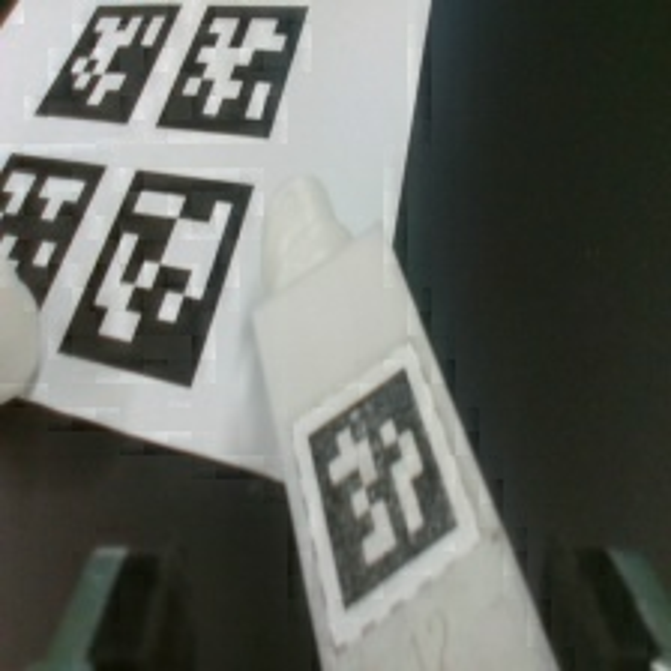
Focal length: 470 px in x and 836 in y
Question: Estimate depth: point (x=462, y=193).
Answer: 5.7 inches

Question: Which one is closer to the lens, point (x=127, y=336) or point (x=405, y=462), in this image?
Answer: Point (x=405, y=462)

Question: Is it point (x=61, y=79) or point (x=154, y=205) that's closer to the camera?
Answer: Point (x=154, y=205)

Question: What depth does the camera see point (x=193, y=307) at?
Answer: 5.6 inches

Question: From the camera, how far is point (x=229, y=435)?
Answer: 4.9 inches

